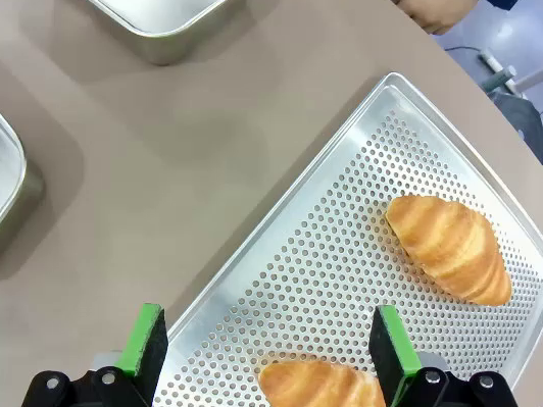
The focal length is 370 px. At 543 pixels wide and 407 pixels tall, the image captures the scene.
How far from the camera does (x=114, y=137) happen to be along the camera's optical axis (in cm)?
25.5

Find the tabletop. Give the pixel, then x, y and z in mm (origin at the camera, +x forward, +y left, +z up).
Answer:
(171, 148), at (263, 73, 40)

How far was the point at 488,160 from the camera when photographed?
1.054ft

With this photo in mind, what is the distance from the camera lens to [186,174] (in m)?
0.262

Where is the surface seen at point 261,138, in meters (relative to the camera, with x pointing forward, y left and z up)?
(0.277, 0.007, 0.050)

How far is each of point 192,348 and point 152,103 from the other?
18.3cm

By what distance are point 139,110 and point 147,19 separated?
3.34 inches

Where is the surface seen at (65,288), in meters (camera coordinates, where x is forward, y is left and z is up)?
(0.234, 0.149, -0.062)

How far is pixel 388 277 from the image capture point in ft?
0.924

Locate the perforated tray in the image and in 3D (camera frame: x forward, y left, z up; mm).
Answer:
(335, 250), at (276, -48, -36)

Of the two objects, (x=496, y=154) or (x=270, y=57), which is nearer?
(x=270, y=57)

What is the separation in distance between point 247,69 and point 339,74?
79 millimetres

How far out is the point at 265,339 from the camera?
0.842ft

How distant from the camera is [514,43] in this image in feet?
5.124

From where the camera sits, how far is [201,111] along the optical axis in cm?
27.1

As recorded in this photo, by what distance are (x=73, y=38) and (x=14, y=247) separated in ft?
0.577

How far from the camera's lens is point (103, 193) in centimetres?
24.9

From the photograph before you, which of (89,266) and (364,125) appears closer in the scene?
(89,266)

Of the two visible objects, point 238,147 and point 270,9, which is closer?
point 238,147
